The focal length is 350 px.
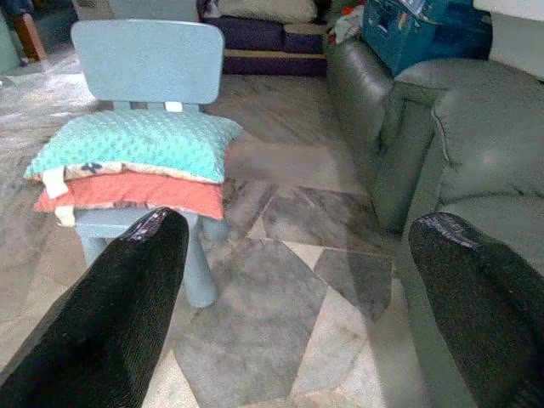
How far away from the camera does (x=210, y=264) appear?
111.6cm

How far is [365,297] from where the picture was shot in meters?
1.035

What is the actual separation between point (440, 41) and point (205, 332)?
102.4 centimetres

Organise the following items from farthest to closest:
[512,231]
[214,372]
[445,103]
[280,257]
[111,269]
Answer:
[280,257] → [214,372] → [445,103] → [512,231] → [111,269]

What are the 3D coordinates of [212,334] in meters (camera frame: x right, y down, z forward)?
(-0.153, 0.366, 0.934)

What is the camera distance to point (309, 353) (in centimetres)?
90.3

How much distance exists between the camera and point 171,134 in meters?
0.798

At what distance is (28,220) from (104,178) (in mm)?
679

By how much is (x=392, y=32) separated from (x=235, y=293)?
0.976m

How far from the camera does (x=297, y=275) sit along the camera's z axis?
109.1cm

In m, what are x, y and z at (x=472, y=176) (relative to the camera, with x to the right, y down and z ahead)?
(0.375, -0.041, 0.639)

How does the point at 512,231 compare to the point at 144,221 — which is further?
the point at 512,231

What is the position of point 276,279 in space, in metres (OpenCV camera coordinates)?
(0.021, 0.250, 1.080)

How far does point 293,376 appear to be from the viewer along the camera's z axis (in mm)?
858

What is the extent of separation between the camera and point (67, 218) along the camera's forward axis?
829mm

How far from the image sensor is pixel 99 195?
813mm

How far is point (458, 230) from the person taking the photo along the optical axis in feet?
0.280

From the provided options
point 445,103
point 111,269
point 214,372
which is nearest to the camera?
point 111,269

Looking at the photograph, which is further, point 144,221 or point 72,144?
point 72,144

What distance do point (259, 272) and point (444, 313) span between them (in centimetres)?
103.7

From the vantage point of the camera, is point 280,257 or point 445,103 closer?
point 445,103

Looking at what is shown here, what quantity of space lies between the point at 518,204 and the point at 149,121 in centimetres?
80.0

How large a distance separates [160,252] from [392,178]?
106.5cm
